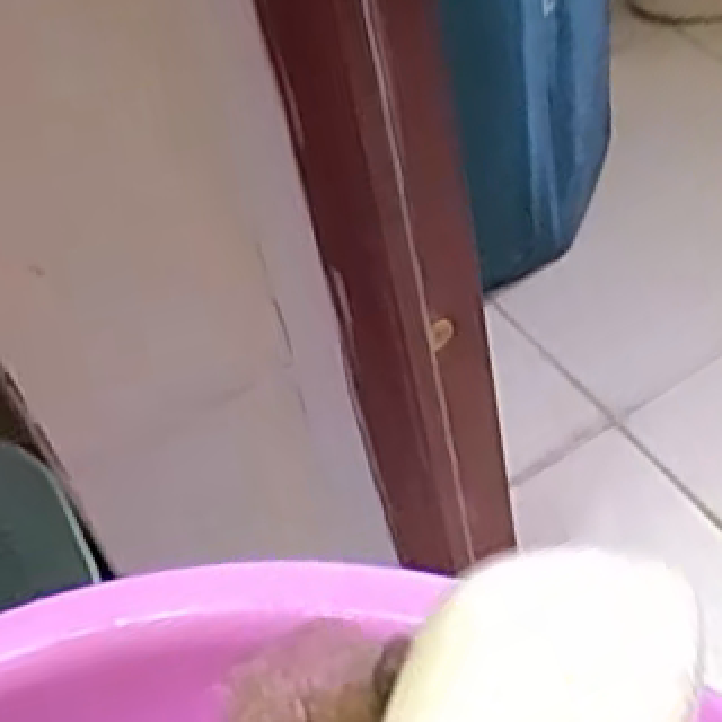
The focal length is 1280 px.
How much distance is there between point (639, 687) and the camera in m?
0.236

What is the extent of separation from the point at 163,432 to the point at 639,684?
1.033 ft

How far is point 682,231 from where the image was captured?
945 mm

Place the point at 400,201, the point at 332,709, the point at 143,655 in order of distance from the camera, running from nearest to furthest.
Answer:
the point at 332,709
the point at 143,655
the point at 400,201

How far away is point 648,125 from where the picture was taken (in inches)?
39.33

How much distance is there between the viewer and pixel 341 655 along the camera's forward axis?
0.890 ft

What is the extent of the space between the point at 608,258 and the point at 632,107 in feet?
0.484

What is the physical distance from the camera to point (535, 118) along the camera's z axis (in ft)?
2.665

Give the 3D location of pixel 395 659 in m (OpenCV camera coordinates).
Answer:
(0.007, 0.062, 0.266)

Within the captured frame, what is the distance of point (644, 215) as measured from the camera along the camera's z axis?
961 mm

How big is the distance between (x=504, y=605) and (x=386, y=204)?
0.760ft

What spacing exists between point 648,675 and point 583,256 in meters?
0.721

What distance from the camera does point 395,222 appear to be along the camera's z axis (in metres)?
0.472

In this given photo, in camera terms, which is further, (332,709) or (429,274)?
(429,274)

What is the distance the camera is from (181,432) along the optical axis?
52.6 cm

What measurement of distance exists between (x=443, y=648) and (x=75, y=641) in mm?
156

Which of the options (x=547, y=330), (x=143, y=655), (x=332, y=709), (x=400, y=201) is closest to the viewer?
(x=332, y=709)

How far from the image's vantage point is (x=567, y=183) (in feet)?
2.892

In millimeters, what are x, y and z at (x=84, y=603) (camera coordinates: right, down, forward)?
(-82, 72, 388)

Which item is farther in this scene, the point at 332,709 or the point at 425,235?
the point at 425,235

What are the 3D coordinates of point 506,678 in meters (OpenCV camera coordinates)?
(0.029, 0.062, 0.249)

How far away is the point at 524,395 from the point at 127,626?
45.6cm

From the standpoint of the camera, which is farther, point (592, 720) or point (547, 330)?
point (547, 330)
